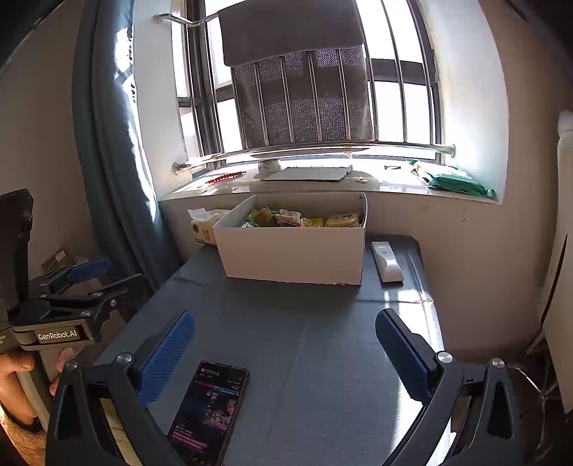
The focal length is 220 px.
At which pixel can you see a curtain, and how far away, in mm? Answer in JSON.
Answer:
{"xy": [110, 143], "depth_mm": 504}

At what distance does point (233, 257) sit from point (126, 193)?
0.505m

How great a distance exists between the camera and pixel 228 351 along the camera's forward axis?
304mm

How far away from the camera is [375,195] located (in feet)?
1.692

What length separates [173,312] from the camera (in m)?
0.389

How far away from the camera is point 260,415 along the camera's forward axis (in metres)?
0.211

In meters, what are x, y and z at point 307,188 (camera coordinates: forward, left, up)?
(0.576, -0.068, 0.159)

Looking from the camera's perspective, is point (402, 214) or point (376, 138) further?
point (376, 138)

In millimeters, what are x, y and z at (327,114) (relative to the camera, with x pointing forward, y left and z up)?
(820, -195, 583)

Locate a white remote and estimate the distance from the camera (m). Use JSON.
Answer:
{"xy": [387, 261], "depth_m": 0.406}

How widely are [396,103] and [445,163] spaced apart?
1.233 ft

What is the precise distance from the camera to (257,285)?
43.9cm

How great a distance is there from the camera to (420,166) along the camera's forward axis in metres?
0.645

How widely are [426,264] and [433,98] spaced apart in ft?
2.573

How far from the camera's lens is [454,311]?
58.8 centimetres

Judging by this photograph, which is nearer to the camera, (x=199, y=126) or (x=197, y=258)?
(x=197, y=258)

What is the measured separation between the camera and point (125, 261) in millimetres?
708

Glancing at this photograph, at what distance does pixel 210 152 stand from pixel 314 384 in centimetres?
125.1

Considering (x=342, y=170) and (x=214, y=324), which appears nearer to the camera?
(x=214, y=324)
